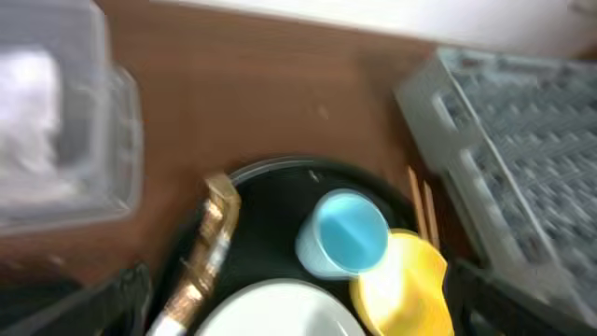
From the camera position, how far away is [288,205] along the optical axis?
0.369 metres

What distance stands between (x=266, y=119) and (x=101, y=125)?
7.71 inches

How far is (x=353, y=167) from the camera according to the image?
40.6 centimetres

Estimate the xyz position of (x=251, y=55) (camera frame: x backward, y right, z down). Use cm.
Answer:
(-46.9, -7.5, -17.6)

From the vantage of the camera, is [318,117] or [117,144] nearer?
[117,144]

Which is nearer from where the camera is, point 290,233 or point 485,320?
point 485,320

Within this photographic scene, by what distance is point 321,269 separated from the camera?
30.2 cm

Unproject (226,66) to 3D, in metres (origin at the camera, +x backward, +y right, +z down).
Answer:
(-0.442, -0.108, -0.149)

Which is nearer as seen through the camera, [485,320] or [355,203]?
[485,320]

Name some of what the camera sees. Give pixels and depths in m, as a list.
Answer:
- gold-brown wrapper [210,252]: 0.289 m
- blue cup [343,233]: 0.339 m

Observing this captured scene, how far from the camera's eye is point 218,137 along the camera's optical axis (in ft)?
1.258

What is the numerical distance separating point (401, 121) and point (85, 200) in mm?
451

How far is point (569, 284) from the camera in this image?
32.1 cm

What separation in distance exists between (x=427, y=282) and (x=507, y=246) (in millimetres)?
113

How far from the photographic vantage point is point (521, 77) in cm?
56.7

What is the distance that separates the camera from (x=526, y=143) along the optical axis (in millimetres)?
555

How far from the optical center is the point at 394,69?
0.573 metres

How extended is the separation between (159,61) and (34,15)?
139 mm
